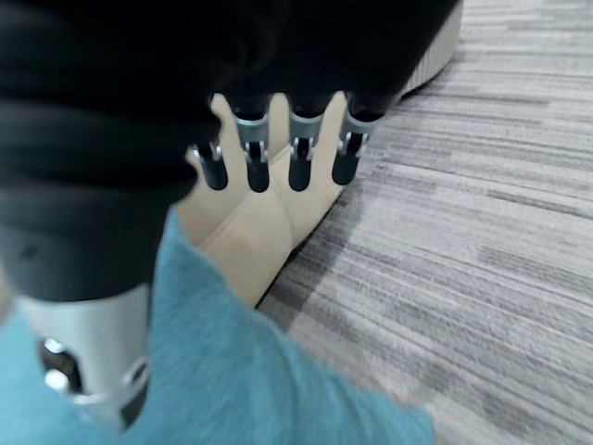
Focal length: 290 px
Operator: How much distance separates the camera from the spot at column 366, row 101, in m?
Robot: Maybe 0.088 metres.
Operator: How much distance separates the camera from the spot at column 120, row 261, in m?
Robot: Maybe 0.062 metres.
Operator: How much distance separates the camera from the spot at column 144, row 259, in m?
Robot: Maybe 0.067 metres.
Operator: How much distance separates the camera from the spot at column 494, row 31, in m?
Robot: Maybe 0.832 metres.
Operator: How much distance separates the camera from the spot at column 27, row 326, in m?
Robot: Maybe 0.135 metres.
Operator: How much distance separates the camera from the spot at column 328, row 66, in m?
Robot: Maybe 0.072 metres.
